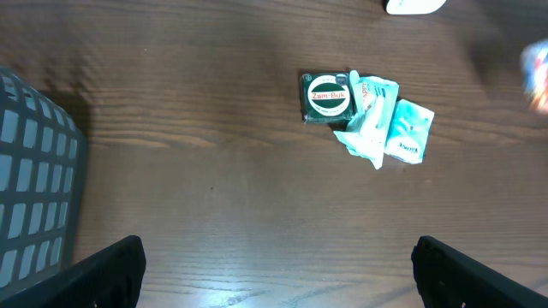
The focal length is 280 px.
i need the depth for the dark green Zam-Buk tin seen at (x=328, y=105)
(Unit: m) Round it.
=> 0.36
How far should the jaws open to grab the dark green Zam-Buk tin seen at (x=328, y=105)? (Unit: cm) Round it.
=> 7
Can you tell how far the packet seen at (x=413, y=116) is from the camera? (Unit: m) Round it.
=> 0.36
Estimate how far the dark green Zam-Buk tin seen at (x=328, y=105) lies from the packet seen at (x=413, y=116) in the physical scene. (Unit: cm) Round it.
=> 11
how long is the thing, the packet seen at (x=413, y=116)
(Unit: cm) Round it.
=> 8
